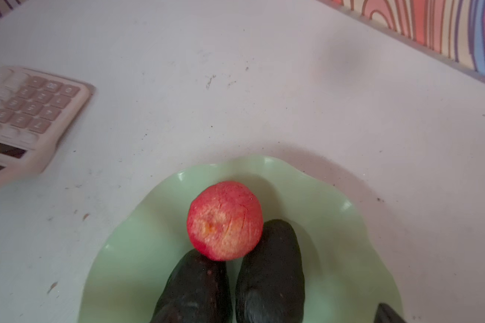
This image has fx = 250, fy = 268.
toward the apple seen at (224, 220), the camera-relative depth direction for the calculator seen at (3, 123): closer
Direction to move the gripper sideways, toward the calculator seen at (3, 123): left.
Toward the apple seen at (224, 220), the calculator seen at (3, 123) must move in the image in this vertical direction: down.
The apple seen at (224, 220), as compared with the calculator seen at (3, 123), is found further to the right in the image.
